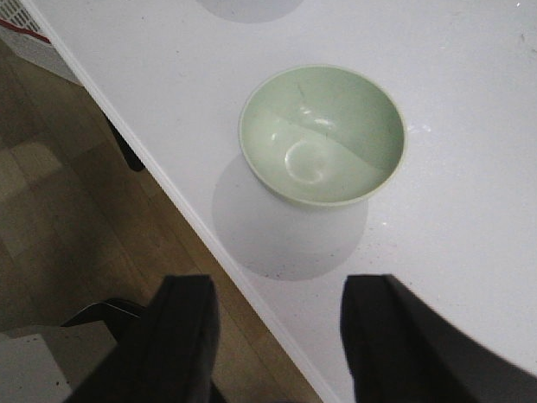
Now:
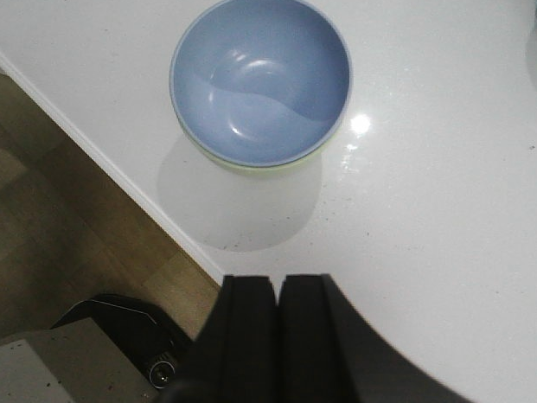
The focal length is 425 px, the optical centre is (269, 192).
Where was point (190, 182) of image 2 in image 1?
[240, 206]
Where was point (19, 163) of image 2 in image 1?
[55, 158]
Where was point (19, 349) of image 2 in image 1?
[34, 343]
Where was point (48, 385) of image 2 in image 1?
[57, 384]
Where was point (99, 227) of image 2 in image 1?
[121, 232]
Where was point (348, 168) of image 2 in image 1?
[394, 216]
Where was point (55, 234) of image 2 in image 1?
[79, 233]
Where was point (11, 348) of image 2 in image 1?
[28, 341]
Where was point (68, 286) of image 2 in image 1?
[84, 286]
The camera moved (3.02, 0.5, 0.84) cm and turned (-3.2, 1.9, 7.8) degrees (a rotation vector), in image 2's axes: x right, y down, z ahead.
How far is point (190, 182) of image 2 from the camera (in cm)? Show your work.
Match in image 1: (240, 206)
Lens distortion: small
Without the rotation = (240, 206) rotated by (3.2, -1.9, -7.8) degrees = (226, 187)
Disparity in x = 226 - 190 = 36 px
Pixels from centre = 226 - 269 = -43 px
Depth = (focal length × move right - pixels from centre × move ahead) / disparity = (425 × 3.02 - (-43) × 0.84) / 36 = (1283.5 - (-36.12)) / 36 = 1319.62 / 36 = 36.7 cm
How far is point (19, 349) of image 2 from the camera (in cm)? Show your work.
Match in image 1: (34, 343)
Lens distortion: small
Without the rotation = (34, 343) rotated by (3.2, -1.9, -7.8) degrees = (42, 350)
Disparity in x = 42 - 19 = 23 px
Pixels from centre = 42 - 269 = -227 px
Depth = (focal length × move right - pixels from centre × move ahead) / disparity = (425 × 3.02 - (-227) × 0.84) / 23 = (1283.5 - (-190.68)) / 23 = 1474.18 / 23 = 64.1 cm
